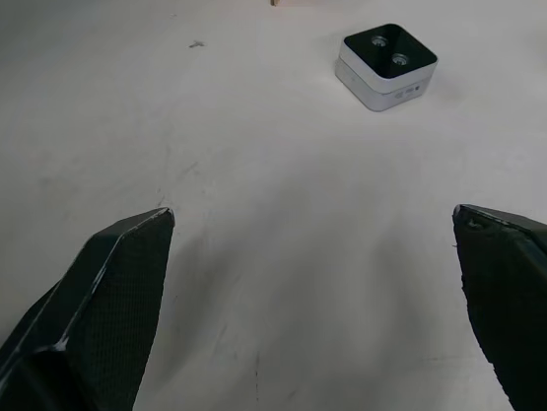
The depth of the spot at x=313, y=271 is 16.0 cm.
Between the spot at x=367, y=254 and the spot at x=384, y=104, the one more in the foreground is the spot at x=367, y=254.
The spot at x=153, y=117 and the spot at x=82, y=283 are 15.4 cm apart.
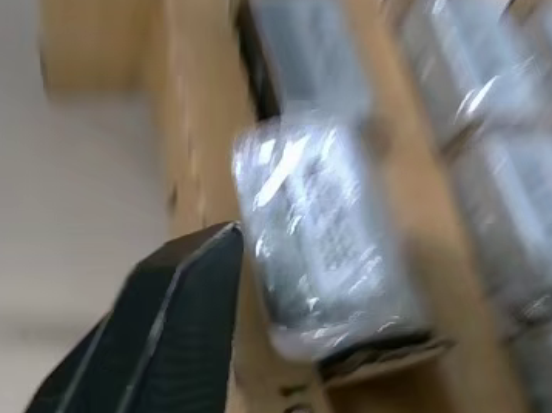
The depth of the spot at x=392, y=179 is 14.5 cm.
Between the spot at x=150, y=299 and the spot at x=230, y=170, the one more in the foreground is the spot at x=150, y=299.
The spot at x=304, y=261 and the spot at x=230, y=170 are 3.6 cm apart.
